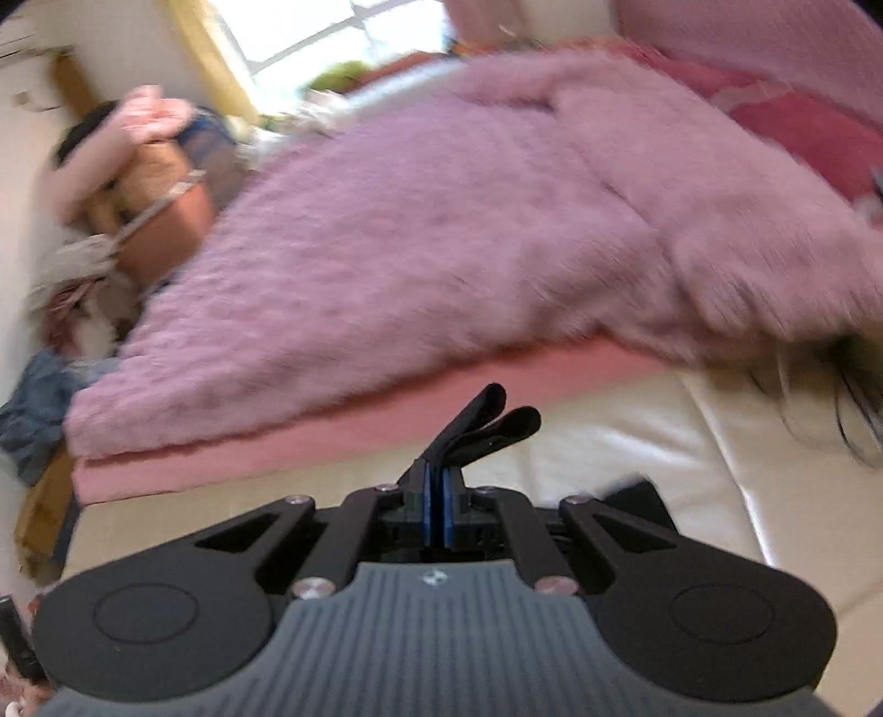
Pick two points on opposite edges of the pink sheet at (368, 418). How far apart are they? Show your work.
Real size ~ 7.1 cm
Edge pixels: (363, 398), (376, 450)
Size in pixels = sqrt((376 - 363)**2 + (450 - 398)**2) = 54 px
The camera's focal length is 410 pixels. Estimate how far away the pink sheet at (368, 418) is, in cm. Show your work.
Distance from the camera = focal length * real size / size in pixels = 410 * 7.1 / 54 = 53.9 cm
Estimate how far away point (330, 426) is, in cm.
53.6
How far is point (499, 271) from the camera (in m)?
0.486
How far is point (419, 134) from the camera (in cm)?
123.6
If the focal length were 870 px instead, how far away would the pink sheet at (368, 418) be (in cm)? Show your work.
Distance from the camera = focal length * real size / size in pixels = 870 * 7.1 / 54 = 114.4 cm
